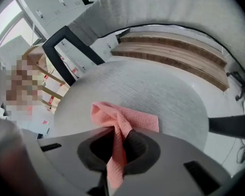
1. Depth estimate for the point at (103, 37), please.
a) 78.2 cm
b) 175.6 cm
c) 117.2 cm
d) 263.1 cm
a
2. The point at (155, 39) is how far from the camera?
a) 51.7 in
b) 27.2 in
b
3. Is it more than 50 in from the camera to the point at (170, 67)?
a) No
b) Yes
a
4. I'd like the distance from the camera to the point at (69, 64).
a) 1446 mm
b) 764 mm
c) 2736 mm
b
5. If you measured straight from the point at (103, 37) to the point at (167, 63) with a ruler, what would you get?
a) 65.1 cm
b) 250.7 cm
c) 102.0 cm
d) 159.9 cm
c
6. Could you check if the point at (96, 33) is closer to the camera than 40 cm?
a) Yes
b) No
a
